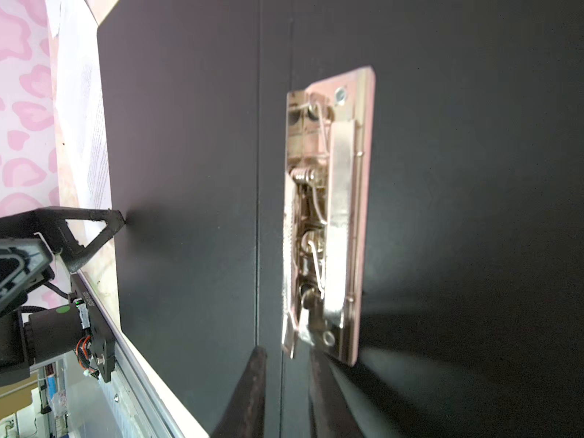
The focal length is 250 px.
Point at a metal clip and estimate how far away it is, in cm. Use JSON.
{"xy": [329, 110], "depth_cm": 8.6}
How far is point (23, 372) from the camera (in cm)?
29.5
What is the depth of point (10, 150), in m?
0.49
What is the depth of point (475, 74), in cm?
6.1
